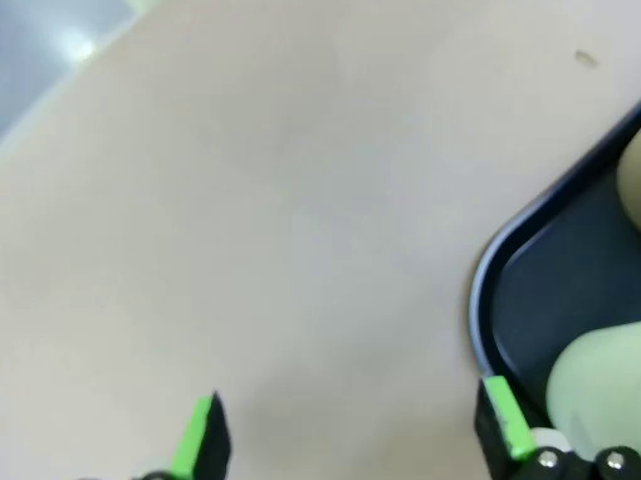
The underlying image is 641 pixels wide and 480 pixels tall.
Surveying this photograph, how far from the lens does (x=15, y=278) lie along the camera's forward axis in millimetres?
287

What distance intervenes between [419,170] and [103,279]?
0.207 meters

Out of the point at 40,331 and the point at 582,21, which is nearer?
the point at 582,21

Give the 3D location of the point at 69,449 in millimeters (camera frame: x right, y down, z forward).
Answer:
(-170, 143, 255)

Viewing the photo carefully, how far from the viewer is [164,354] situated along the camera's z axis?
25.6 cm

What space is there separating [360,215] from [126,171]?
158mm

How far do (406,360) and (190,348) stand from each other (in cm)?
12.3

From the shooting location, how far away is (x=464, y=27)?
0.853 ft

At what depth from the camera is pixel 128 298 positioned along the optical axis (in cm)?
26.6

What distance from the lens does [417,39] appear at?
10.39 inches

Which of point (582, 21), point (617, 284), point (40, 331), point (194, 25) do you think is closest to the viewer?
point (617, 284)

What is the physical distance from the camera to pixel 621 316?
212mm

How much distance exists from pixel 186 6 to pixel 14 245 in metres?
0.223

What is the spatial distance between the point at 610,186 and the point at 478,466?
173mm

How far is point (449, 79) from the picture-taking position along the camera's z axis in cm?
25.5

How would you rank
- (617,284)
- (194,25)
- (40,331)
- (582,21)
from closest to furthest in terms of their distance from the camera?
1. (617,284)
2. (582,21)
3. (40,331)
4. (194,25)

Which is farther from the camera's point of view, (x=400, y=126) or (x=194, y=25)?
(x=194, y=25)

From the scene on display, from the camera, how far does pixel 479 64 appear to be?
25.4cm

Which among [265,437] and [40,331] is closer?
[265,437]

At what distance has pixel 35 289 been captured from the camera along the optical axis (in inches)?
11.08

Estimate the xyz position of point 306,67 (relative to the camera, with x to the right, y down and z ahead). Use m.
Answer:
(-0.009, -0.109, 0.273)

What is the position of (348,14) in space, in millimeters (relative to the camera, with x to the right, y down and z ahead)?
(19, -149, 276)

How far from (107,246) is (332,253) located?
0.484ft
